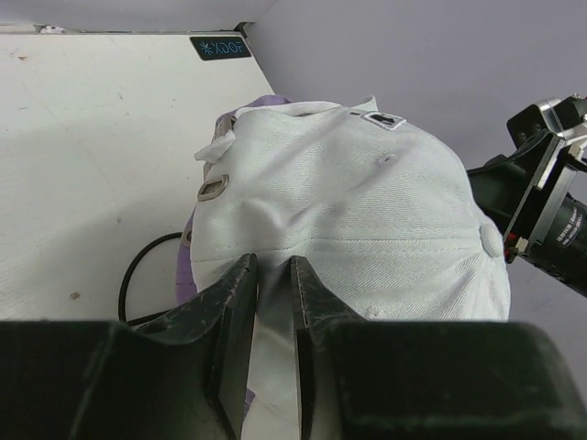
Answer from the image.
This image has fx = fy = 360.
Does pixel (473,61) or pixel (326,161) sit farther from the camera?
pixel (473,61)

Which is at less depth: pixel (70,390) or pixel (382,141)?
pixel (70,390)

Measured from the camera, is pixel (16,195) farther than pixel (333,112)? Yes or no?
yes

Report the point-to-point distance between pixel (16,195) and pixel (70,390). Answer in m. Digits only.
0.301

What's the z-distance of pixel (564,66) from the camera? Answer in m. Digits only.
0.410

